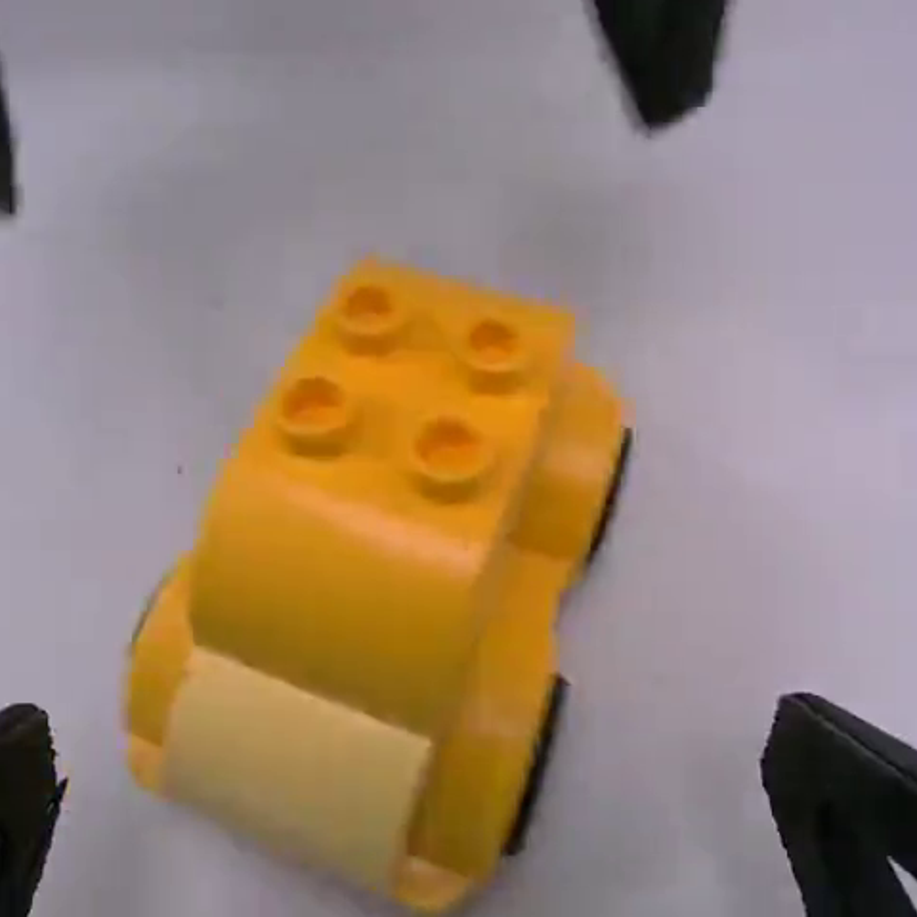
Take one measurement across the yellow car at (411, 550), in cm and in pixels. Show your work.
True size ≈ 7.9 cm
Opposite edges: (278, 851), (522, 301)
Apparent size = sqrt((522 - 278)^2 + (851 - 301)^2) = 602 px
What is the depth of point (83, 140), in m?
0.217
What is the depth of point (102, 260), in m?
0.188
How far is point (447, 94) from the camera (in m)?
0.229
